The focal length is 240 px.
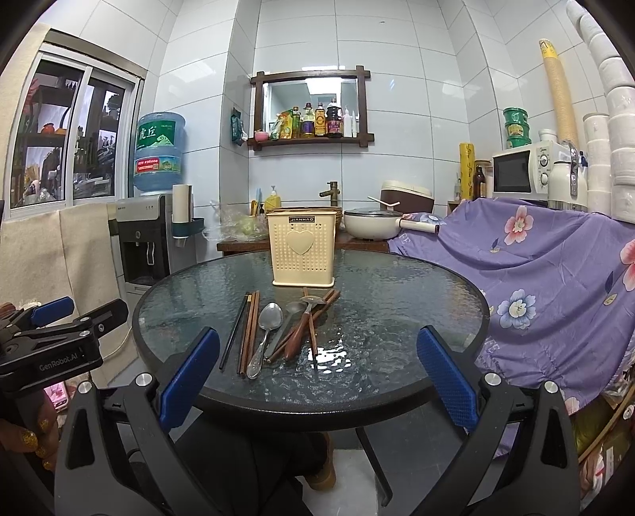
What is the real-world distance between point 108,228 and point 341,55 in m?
1.726

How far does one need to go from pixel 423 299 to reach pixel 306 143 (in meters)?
1.246

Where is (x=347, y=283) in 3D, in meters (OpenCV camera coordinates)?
(0.069, 0.063, 0.547)

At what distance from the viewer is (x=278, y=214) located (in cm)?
49.2

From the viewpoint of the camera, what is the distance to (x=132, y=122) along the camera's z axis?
35.39 inches

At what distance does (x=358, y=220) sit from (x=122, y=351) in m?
1.361

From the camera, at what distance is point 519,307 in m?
0.520

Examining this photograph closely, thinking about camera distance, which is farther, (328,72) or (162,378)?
(328,72)

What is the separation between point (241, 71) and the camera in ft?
3.729

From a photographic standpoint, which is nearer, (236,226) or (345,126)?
(236,226)

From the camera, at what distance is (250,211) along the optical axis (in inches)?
60.17

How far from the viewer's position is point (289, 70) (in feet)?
4.214

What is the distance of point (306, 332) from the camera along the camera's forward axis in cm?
33.7

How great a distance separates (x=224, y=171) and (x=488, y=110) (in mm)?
1551

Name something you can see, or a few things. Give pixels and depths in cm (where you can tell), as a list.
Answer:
- wooden-handled utensil (300, 332): 31.2 cm
- purple flowered cloth (548, 270)
- round glass table (397, 294)
- steel spoon (270, 318): 35.0 cm
- pot (371, 224): 103.1 cm
- microwave (524, 171)

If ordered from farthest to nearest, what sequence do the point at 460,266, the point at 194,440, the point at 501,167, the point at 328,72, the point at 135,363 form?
the point at 328,72
the point at 135,363
the point at 501,167
the point at 460,266
the point at 194,440

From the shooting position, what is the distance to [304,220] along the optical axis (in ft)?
1.599

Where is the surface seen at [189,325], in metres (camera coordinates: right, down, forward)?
(-0.203, 0.111, 0.341)
